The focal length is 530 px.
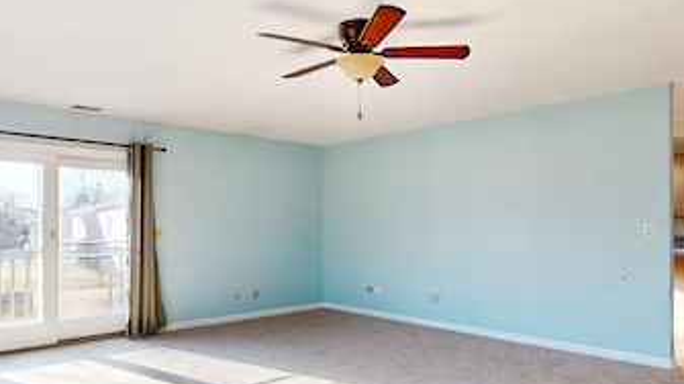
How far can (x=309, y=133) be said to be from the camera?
6891mm

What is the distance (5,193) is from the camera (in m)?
5.14

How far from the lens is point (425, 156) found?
6619 millimetres

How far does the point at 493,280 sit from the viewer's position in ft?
19.2

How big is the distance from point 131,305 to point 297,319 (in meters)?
2.09

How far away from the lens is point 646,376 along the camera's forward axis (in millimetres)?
4293

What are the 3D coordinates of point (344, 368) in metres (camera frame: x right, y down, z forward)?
(0.01, 1.54, 4.49)

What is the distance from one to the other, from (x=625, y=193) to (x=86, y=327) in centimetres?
561

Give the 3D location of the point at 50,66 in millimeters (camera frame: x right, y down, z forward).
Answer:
(-2249, -953, 4053)

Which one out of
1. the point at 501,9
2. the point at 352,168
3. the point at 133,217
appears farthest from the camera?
the point at 352,168

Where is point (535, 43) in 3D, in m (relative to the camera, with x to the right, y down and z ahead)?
(1.30, -0.99, 3.69)

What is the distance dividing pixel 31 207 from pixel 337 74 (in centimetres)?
348

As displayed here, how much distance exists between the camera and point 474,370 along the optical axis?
446 centimetres

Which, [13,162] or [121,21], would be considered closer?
[121,21]

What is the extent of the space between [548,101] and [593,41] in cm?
174

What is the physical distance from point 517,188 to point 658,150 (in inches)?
53.3

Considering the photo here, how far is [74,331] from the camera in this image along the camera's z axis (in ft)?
18.0

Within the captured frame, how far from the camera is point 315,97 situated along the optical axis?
4.99 m

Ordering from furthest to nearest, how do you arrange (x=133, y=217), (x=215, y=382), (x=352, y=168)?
(x=352, y=168) → (x=133, y=217) → (x=215, y=382)

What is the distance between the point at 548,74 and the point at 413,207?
2660 millimetres

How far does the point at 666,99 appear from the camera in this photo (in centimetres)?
473

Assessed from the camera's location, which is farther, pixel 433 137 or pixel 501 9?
pixel 433 137

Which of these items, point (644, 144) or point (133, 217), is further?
point (133, 217)
